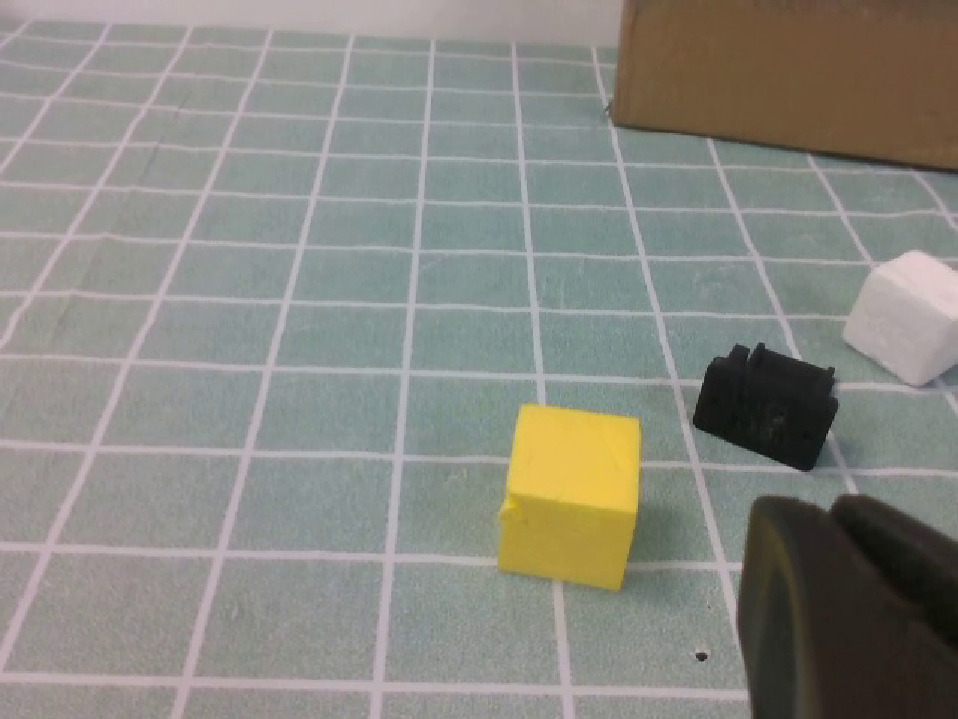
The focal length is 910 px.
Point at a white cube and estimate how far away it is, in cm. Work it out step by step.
Position in the image: (904, 315)
Endpoints: (882, 366), (947, 265)
Span in pixels = sqrt((947 - 882)^2 + (366 - 265)^2) = 120 px
Actual span ≈ 4.1 cm
Depth = focal length * actual span / span in pixels = 910 * 4.1 / 120 = 31.1 cm
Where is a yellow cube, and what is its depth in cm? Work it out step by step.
Position in the image: (569, 495)
Endpoints: (556, 580), (587, 412)
Span in pixels = sqrt((587 - 556)^2 + (580 - 412)^2) = 171 px
Actual span ≈ 4.8 cm
Depth = focal length * actual span / span in pixels = 910 * 4.8 / 171 = 25.5 cm
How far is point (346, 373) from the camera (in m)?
0.323
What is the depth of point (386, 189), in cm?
42.3
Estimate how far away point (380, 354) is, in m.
0.332
